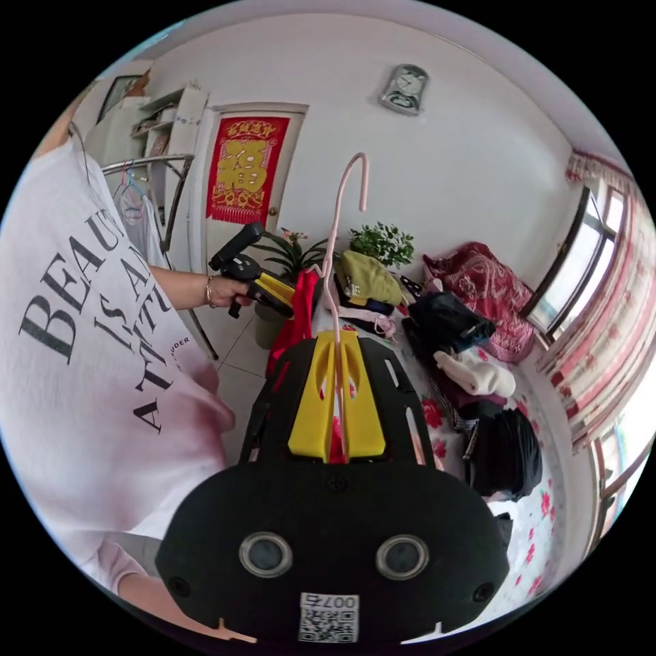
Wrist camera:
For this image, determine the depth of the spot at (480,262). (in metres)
1.098 m.
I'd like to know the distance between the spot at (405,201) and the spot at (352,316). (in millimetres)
My estimate is 1082 mm.
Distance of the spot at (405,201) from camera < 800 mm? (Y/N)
N.
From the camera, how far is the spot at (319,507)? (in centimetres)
It's 3.8 cm away.
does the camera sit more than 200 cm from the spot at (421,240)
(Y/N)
N.
